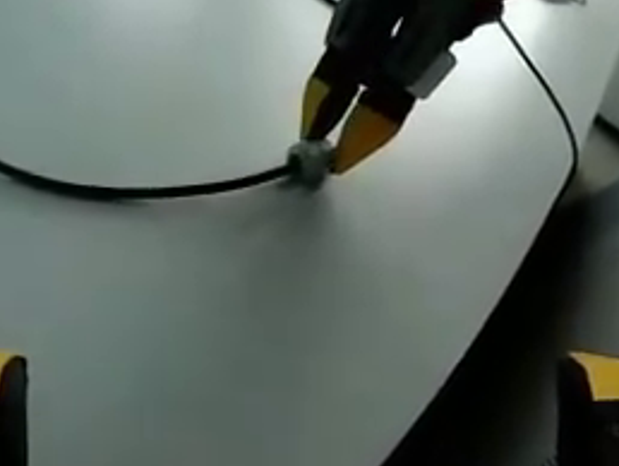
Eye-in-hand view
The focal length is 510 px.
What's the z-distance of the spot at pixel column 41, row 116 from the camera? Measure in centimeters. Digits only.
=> 27.5
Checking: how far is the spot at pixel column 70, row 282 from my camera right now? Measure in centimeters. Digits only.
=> 21.7
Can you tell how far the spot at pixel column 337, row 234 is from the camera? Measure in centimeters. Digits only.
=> 28.5
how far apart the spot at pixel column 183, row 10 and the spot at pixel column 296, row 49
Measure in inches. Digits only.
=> 4.2
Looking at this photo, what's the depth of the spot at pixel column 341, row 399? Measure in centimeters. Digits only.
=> 22.1
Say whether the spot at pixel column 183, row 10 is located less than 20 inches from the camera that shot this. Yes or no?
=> yes
